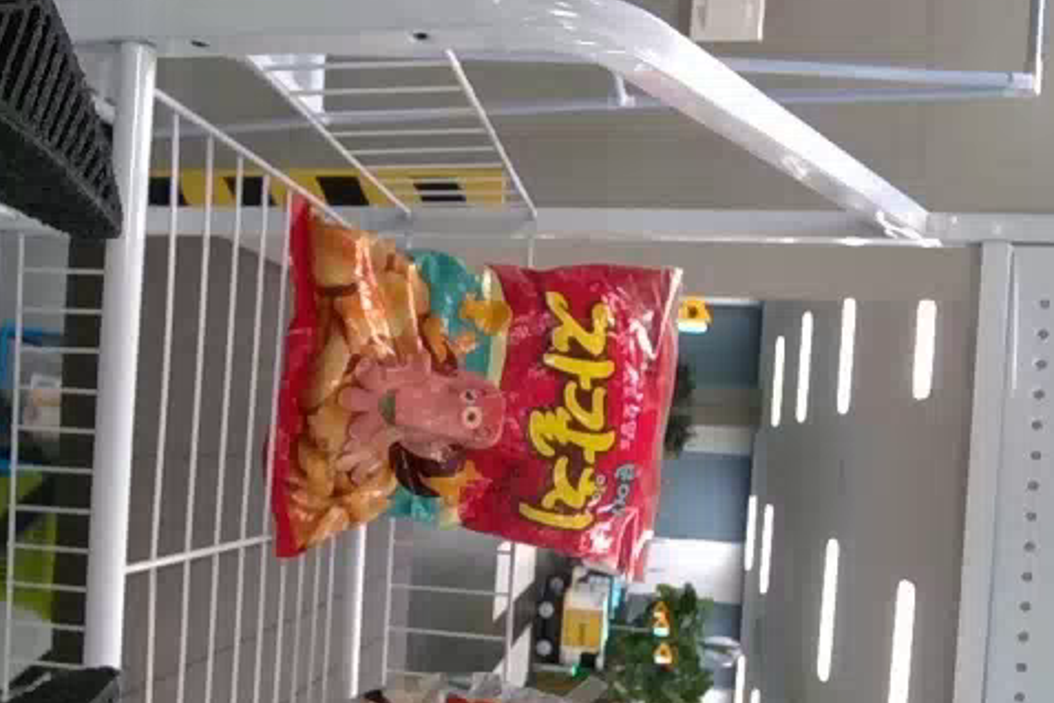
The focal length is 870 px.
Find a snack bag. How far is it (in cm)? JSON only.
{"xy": [493, 403], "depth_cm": 42.3}
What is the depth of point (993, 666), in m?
0.459
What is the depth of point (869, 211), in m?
0.423
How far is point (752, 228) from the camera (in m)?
0.482
